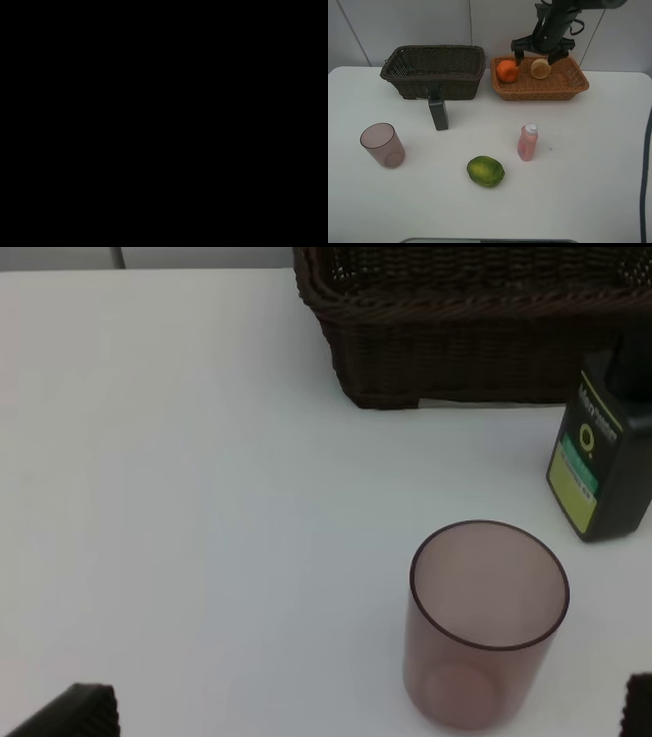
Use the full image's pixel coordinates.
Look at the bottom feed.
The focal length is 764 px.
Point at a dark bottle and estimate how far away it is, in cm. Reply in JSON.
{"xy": [614, 455], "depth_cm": 40.5}
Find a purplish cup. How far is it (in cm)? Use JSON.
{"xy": [488, 627], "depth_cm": 39.6}
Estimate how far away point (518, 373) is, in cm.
50.8
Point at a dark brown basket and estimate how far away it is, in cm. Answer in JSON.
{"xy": [507, 310], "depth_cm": 45.5}
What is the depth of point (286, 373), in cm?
55.9
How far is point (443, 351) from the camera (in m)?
0.485
